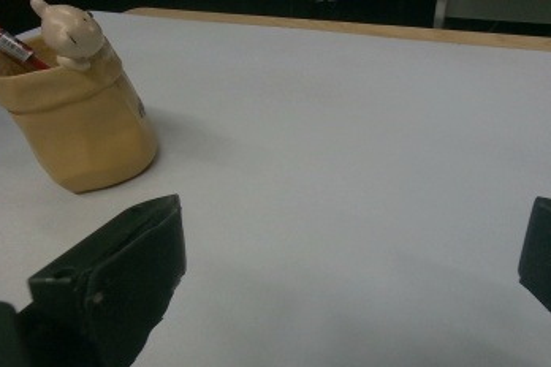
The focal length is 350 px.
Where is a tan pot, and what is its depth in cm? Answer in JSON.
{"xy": [75, 108], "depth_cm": 19.0}
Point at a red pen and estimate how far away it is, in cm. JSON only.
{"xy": [19, 52], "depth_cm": 20.4}
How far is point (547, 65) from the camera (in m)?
0.303
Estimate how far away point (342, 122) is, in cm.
26.1
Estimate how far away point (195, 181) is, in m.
0.224
